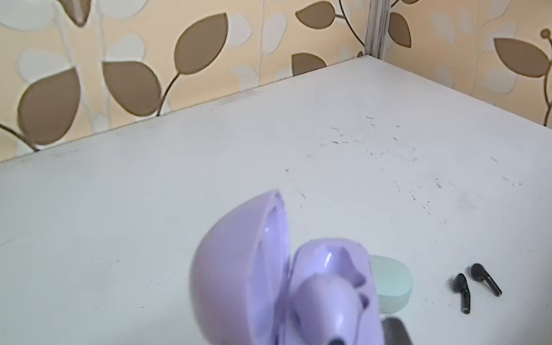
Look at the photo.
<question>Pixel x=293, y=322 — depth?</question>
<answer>7.9 centimeters or so.</answer>
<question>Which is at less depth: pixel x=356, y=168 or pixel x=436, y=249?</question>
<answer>I'd say pixel x=436, y=249.</answer>
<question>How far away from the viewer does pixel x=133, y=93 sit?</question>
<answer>Its depth is about 61.7 centimeters.</answer>
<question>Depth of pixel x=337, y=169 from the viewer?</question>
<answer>Approximately 51.2 centimeters.</answer>
